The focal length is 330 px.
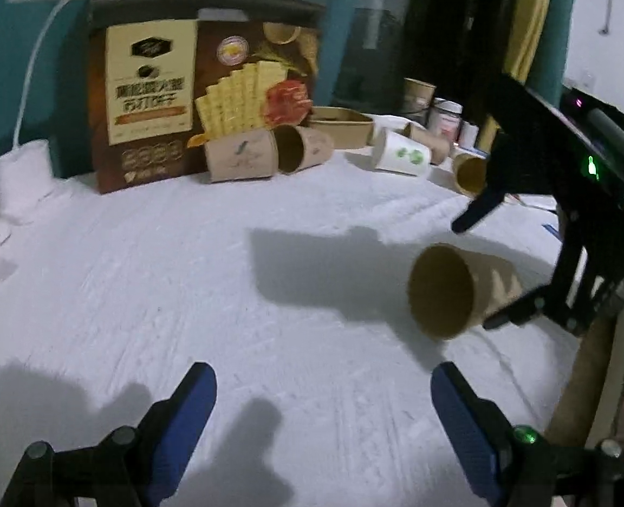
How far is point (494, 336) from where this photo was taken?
0.853ft

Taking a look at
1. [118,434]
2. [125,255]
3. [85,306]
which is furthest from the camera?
[125,255]

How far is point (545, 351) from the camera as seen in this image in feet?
0.81

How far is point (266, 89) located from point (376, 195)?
22.1cm

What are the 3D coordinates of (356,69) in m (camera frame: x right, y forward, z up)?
(0.196, 1.352, 0.845)

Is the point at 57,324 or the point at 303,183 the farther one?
the point at 303,183

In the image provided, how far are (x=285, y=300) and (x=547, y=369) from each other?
24.3cm

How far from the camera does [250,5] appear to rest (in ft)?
1.13

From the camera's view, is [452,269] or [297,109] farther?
[297,109]

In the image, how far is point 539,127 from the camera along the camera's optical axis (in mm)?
132

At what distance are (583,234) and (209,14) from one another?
443mm

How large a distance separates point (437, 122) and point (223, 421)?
762 mm

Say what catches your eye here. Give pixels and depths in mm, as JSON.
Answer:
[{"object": "white embossed cloth", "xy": [121, 288], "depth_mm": 245}, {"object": "brown bowl", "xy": [345, 125], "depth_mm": 572}, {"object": "brown cracker box", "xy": [202, 88], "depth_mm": 379}]

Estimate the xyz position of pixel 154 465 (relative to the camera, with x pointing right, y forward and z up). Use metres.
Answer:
(-0.039, 0.063, -0.050)

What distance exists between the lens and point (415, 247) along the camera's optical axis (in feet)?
1.18

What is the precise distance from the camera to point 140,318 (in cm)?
22.3

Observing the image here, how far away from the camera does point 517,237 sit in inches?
16.73

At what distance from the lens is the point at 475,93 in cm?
105.1
